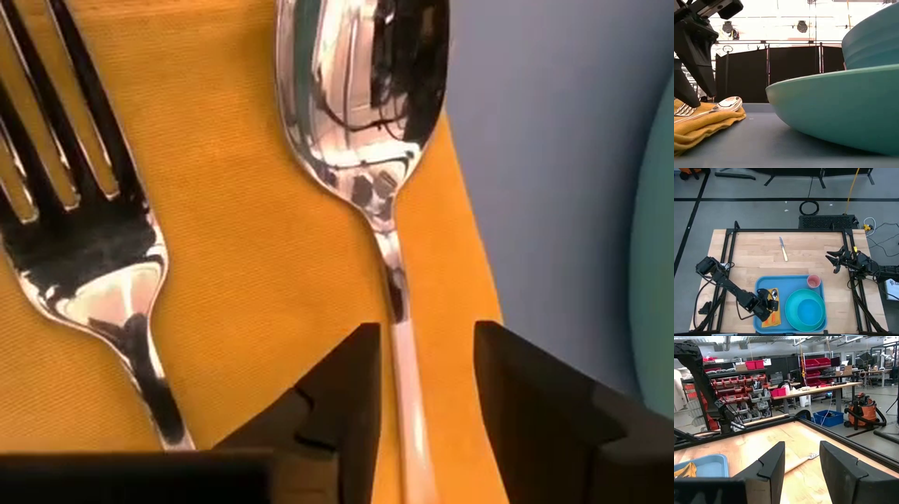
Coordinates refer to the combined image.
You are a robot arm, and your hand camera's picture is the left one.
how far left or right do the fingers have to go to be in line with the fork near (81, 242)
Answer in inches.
3in to the left
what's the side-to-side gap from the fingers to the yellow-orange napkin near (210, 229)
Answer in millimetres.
46mm to the left
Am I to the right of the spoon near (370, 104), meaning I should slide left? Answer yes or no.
yes
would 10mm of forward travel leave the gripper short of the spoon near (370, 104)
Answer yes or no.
yes
